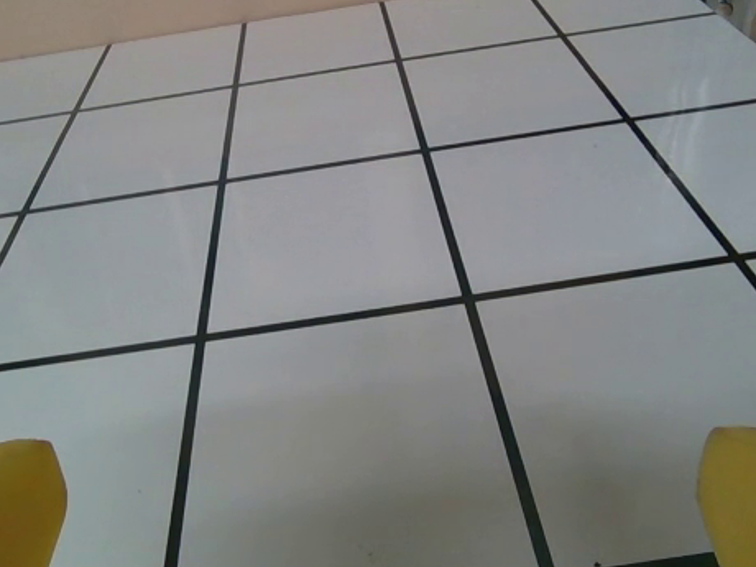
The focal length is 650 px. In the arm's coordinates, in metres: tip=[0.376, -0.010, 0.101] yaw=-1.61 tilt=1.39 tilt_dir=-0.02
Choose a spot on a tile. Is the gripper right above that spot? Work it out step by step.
Tile: pixel (352, 474)
Going straight down, the gripper lands: below the image
Error right in the image ≈ -0.015 m
Error up in the image ≈ 0.056 m
Image right, in the arm's axes = (cos(yaw), sin(yaw)) = (cos(-1.61), sin(-1.61)) = (-0.039, -0.999)
Image up, in the arm's axes = (-sin(yaw), cos(yaw)) = (0.999, -0.039)
Move = error right × image right + error up × image up = -0.015 × (-0.039, -0.999) + 0.056 × (0.999, -0.039) = (0.057, 0.013) m
Goal = tip + move = (0.376, -0.010) + (0.057, 0.013) = (0.433, 0.003) m
Length of the move = √(0.057² + 0.013²) = 0.058 m
Lined up (within 0.02 m)? 0.058 ≥ 0.02, so no
